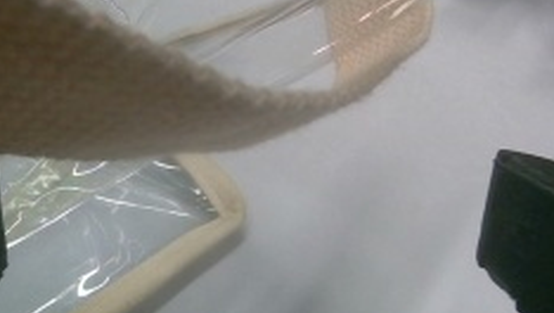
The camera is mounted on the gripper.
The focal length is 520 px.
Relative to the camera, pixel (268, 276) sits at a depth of 18 cm.
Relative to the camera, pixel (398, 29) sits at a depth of 12 cm.
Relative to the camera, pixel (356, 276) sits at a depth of 19 cm.
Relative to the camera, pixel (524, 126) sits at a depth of 28 cm.
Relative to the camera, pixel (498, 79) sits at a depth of 31 cm.
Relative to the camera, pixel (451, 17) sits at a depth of 34 cm.
